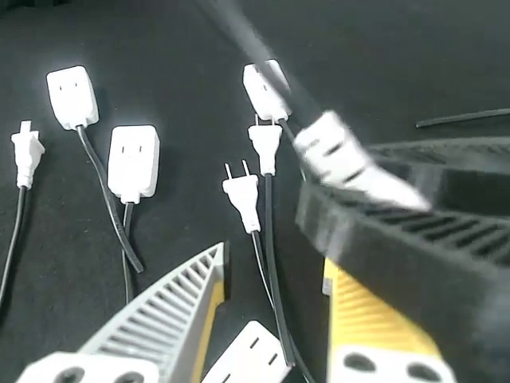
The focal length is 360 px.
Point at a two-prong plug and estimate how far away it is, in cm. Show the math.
Location: (241, 191)
Edge pixels: (228, 197), (257, 196)
Size in pixels = sqrt((257 - 228)^2 + (197 - 196)^2) = 29 px
Real size ≈ 2.0 cm
Distance from the camera = focal length * real size / size in pixels = 360 * 2.0 / 29 = 24.8 cm
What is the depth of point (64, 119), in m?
0.28
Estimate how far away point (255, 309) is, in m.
0.21
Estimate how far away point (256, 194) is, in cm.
24.9
